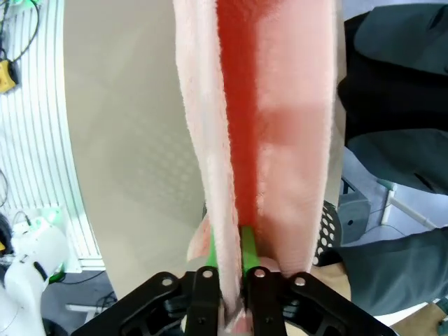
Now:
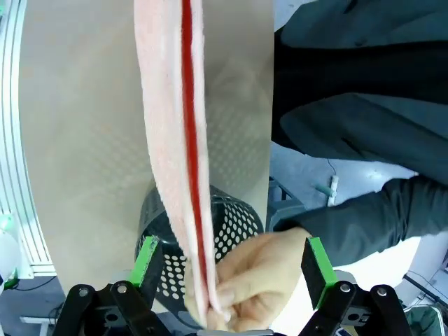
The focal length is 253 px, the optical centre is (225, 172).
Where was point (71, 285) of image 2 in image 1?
[121, 282]
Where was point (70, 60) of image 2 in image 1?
[118, 43]
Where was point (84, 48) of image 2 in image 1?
[133, 30]
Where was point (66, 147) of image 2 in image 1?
[118, 137]
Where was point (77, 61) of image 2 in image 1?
[126, 45]
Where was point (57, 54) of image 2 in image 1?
[103, 38]
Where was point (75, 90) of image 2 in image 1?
[126, 75]
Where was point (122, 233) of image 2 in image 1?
[180, 230]
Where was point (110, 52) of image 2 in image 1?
[163, 33]
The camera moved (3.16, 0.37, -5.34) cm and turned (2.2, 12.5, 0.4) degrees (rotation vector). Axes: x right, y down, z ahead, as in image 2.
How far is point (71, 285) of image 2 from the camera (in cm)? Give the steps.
Same point in image 1: (121, 282)
Lens distortion: too large to triangulate
Depth ~ 54.5 cm
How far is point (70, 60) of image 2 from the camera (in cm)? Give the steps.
Same point in image 1: (118, 43)
Lens distortion: too large to triangulate
Depth ~ 42.1 cm
